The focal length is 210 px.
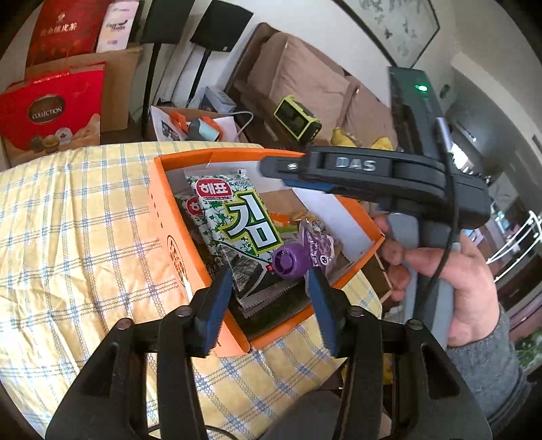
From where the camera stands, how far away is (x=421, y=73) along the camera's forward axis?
0.09 meters

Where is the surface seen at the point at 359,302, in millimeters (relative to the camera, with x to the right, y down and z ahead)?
(132, 123, 268)

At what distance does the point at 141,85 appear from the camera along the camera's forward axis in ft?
2.08

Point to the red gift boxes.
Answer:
[51,108]

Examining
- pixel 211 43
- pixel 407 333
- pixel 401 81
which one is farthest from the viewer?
pixel 211 43

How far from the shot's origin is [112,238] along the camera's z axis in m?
0.17

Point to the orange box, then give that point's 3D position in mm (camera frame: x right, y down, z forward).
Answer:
[175, 237], at (-67, 13, 139)

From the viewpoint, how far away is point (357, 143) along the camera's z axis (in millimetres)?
1093

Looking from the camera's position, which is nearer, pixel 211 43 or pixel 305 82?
pixel 211 43

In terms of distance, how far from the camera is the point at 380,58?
3.781 feet

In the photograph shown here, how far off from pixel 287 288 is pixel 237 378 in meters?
0.10

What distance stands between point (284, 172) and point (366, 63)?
1.71 m

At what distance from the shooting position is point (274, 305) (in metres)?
0.18

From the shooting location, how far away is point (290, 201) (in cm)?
34.2

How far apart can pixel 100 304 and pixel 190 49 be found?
39.65 inches

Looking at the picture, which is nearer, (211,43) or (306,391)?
(306,391)

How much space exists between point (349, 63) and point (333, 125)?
59.7cm

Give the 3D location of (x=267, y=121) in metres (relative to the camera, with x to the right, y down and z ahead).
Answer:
(-0.007, -0.331, 0.661)

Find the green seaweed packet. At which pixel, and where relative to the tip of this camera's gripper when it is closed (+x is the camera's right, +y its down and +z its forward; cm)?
(236, 216), offset (-3.1, -3.6, 6.9)

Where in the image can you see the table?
(77, 216)

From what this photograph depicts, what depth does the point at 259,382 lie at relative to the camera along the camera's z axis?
14.9cm
